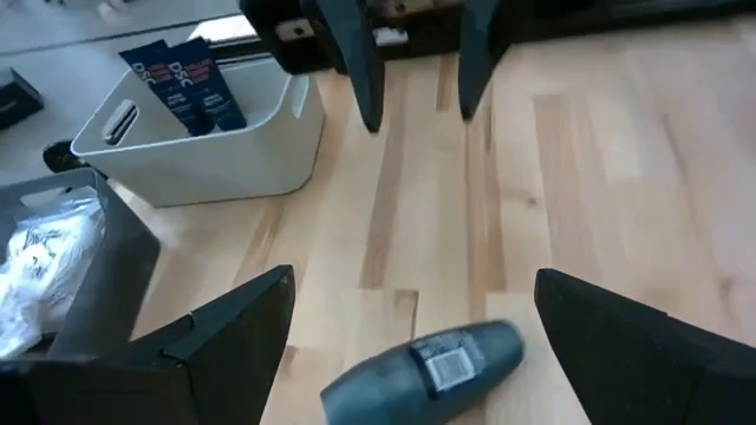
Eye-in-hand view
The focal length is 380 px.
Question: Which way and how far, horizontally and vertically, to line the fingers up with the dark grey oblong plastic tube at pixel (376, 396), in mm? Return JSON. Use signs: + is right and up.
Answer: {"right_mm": -13, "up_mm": -89}

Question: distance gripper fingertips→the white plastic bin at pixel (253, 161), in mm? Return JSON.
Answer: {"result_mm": 232}

